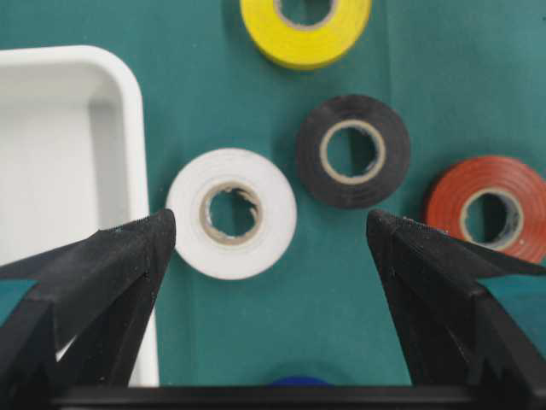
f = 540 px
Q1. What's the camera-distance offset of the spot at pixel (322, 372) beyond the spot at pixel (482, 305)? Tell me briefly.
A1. By about 0.248 metres.

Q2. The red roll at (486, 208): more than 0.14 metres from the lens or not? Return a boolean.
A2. true

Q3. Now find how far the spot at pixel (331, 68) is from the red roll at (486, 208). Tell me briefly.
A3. roughly 0.129 metres

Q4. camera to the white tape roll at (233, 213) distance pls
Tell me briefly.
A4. 0.341 metres, roughly.

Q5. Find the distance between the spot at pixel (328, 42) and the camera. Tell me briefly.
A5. Around 0.318 metres.

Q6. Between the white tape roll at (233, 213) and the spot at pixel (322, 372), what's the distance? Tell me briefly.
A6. About 0.115 metres, straight-line.

